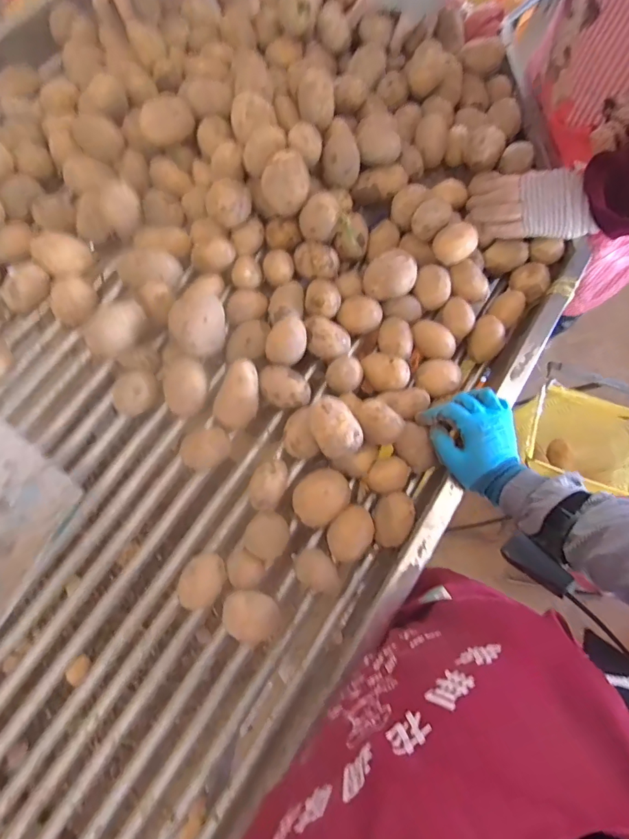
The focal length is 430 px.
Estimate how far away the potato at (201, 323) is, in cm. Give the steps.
Edges: (202, 293), (202, 359)
Real size ≈ 8.8 cm
Size in the image = 359 - 293 = 66 px
Depth = focal length * real size / size in the image = 430 * 8.8 / 66 = 57.3 cm
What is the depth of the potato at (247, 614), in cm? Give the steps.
Edges: (221, 618), (280, 618)
Real size ≈ 6.9 cm
Size in the image = 280 - 221 = 59 px
Depth = focal length * real size / size in the image = 430 * 6.9 / 59 = 50.3 cm
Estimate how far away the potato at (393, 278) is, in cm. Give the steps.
Edges: (363, 275), (417, 275)
Real size ≈ 7.7 cm
Size in the image = 417 - 363 = 54 px
Depth = focal length * real size / size in the image = 430 * 7.7 / 54 = 61.3 cm
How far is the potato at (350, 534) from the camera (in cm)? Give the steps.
Edges: (350, 505), (350, 563)
Real size ≈ 7.2 cm
Size in the image = 563 - 505 = 58 px
Depth = focal length * real size / size in the image = 430 * 7.2 / 58 = 53.4 cm
